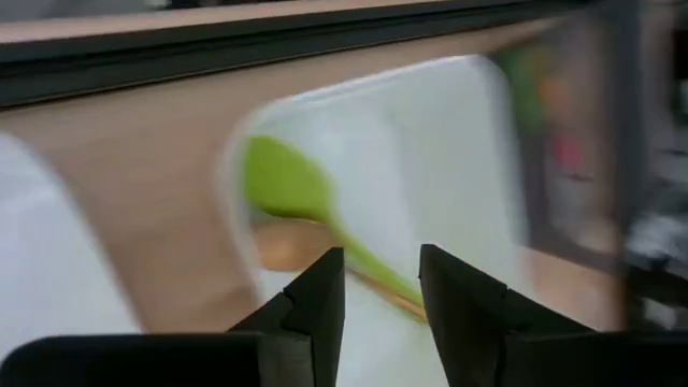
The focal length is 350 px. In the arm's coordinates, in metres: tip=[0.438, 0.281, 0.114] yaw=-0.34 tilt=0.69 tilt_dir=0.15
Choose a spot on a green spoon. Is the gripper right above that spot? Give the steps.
Green spoon: pixel (290, 188)
Going straight down, the gripper lands at: (259, 225)
Gap right in the image ≈ 0.014 m
Gap up in the image ≈ 0.020 m
Image right, in the arm's axes = (cos(yaw), sin(yaw)) = (cos(-0.34), sin(-0.34)) = (0.943, -0.333)
Image up, in the arm's axes = (-sin(yaw), cos(yaw)) = (0.333, 0.943)
Move = gap right × image right + gap up × image up = 0.014 × (0.943, -0.333) + 0.020 × (0.333, 0.943) = (0.020, 0.014) m
Target = tip + move = (0.438, 0.281) + (0.020, 0.014) = (0.458, 0.295) m
Length of the move = √(0.020² + 0.014²) = 0.024 m
Lined up (within 0.02 m)? 0.024 ≥ 0.02, so no
